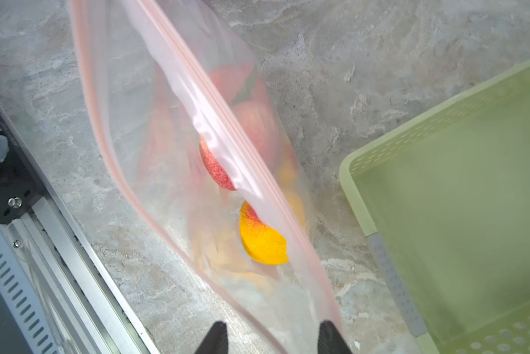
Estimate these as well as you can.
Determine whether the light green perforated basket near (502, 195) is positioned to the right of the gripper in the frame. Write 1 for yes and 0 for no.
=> 1
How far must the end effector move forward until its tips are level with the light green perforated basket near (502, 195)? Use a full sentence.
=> Measured along the approach axis, the fingertips are short of the light green perforated basket near (502, 195) by 192 mm.
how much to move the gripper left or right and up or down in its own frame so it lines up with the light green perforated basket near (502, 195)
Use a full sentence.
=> In the end effector's frame, pointing the fingers straight at the light green perforated basket near (502, 195) calls for a shift of 252 mm right and 44 mm down.
